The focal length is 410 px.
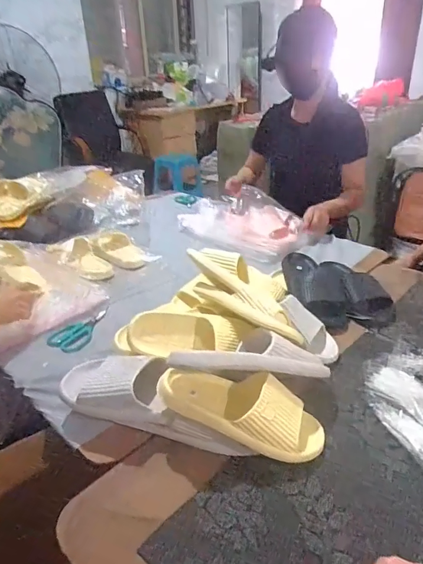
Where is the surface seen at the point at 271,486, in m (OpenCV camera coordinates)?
(0.081, 0.277, 0.560)

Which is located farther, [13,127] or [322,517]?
[13,127]

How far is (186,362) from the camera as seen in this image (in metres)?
0.59

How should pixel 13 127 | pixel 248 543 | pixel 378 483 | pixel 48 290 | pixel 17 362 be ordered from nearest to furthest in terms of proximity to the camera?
pixel 248 543, pixel 378 483, pixel 17 362, pixel 48 290, pixel 13 127

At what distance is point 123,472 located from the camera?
1.914 feet

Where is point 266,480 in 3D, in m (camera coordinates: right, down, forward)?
(0.075, 0.273, 0.568)

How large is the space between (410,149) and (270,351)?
7.753ft

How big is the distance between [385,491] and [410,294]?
1.791 ft

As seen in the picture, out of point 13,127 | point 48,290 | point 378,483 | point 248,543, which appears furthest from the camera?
point 13,127

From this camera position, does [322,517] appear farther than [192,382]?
No

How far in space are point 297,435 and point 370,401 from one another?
175mm

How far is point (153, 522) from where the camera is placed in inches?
20.36

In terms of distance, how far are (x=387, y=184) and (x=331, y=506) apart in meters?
2.42

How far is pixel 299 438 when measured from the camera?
0.60m

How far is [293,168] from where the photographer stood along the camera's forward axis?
1.48 metres

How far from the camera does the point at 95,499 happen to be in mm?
555

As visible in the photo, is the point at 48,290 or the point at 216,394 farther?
the point at 48,290

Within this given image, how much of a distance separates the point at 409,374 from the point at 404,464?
182 millimetres

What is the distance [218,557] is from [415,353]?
0.50 m

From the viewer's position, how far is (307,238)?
1.23 meters

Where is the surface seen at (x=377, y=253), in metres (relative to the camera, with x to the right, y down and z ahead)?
(0.490, -0.083, 1.218)

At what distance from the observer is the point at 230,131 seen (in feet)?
7.33

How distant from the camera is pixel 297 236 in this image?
1.21 meters
